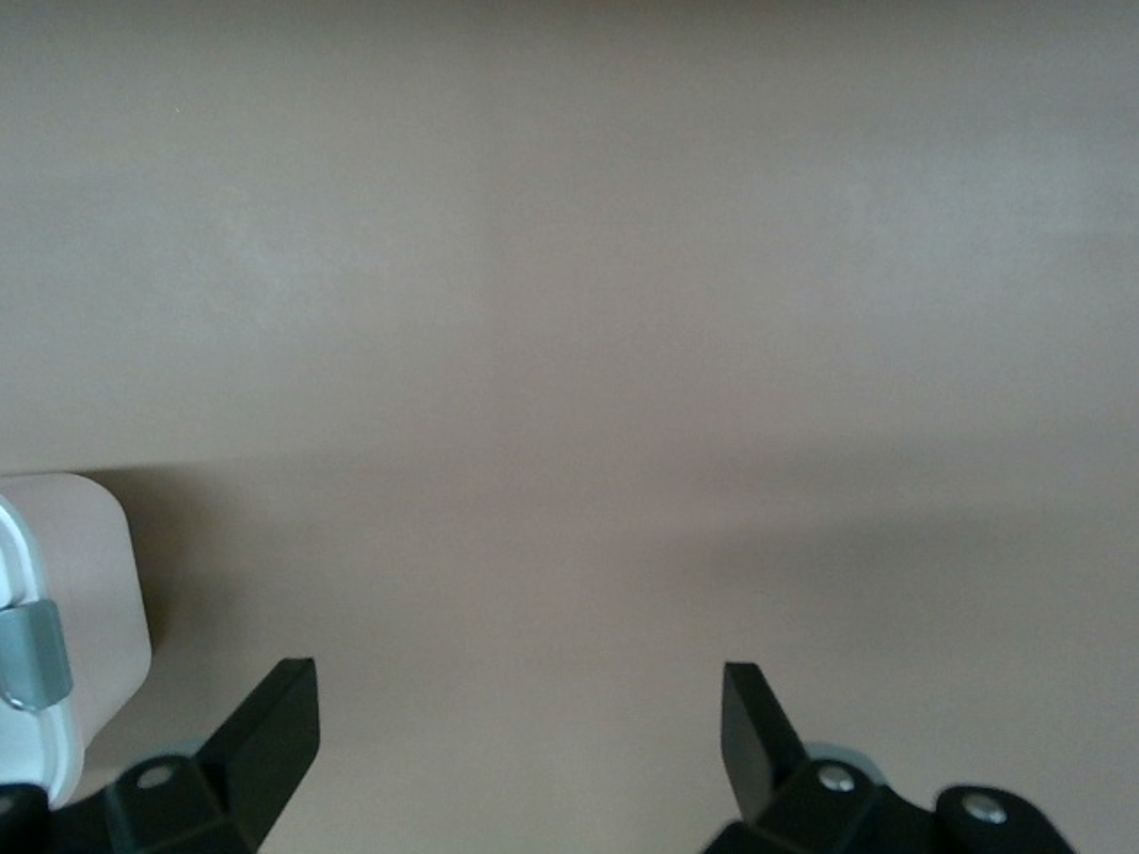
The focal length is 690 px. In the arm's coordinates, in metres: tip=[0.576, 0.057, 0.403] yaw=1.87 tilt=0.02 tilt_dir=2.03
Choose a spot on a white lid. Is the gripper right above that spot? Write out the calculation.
White lid: pixel (41, 746)
Going straight down, the gripper lands at: (545, 448)
Offset right in the image ≈ -0.316 m
Offset up in the image ≈ -0.161 m
Image right, in the arm's axes = (cos(yaw), sin(yaw)) = (cos(1.87), sin(1.87)) = (-0.295, 0.956)
Image up, in the arm's axes = (-sin(yaw), cos(yaw)) = (-0.956, -0.295)
Move = offset right × image right + offset up × image up = -0.316 × (-0.295, 0.956) + (-0.161) × (-0.956, -0.295) = (0.247, -0.255) m
Target = tip + move = (0.576, 0.057) + (0.247, -0.255) = (0.823, -0.198) m
Length of the move = √(0.247² + (-0.255)²) = 0.355 m
Lined up (within 0.02 m)? 0.355 ≥ 0.02, so no
